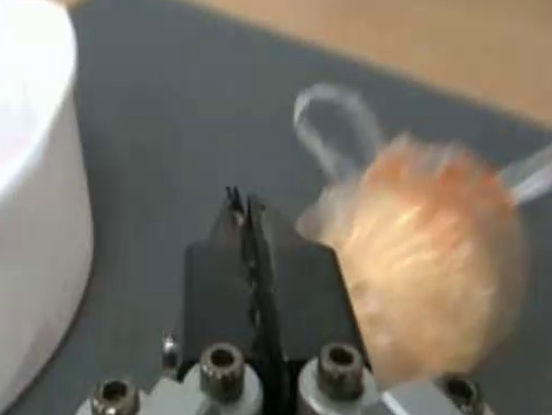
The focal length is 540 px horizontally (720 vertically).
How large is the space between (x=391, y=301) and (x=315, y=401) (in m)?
0.126

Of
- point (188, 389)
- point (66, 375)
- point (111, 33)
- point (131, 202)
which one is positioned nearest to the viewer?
point (188, 389)

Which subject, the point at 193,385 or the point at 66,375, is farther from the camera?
the point at 66,375

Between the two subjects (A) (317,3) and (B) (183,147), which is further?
(A) (317,3)

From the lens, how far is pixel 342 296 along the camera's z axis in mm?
111

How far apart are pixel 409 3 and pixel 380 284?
28.8 cm

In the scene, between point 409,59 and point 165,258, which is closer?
point 165,258

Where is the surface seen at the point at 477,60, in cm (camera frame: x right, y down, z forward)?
(13.5, -7.5, 38.8)

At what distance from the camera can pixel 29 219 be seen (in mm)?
212

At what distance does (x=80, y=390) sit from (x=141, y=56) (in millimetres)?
258

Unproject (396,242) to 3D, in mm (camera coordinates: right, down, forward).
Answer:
(45, 10, 214)

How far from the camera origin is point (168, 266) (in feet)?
0.964

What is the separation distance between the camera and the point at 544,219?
287mm

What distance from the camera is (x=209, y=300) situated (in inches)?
4.21

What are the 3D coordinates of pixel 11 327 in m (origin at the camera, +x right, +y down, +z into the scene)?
(-0.118, 0.040, 0.224)

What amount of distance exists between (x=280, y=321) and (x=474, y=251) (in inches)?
5.16

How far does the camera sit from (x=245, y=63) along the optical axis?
0.421m

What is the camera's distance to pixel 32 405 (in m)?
0.245

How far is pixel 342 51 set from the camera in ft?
1.376

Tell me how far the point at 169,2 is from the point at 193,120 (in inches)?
6.77

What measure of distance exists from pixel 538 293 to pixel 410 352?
0.084 metres

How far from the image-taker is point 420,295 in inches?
8.22

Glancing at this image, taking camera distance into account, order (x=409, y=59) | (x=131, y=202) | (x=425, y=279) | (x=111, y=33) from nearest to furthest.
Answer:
(x=425, y=279), (x=131, y=202), (x=409, y=59), (x=111, y=33)
